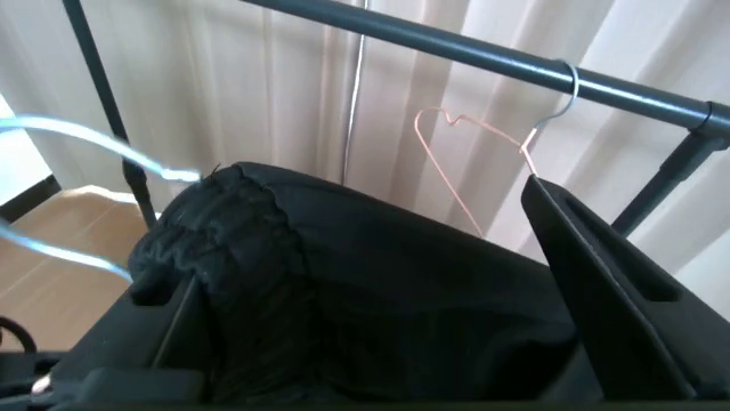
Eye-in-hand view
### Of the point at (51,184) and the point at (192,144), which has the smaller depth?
the point at (192,144)

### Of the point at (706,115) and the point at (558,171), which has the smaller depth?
the point at (706,115)

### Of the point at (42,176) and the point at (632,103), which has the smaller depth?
the point at (632,103)

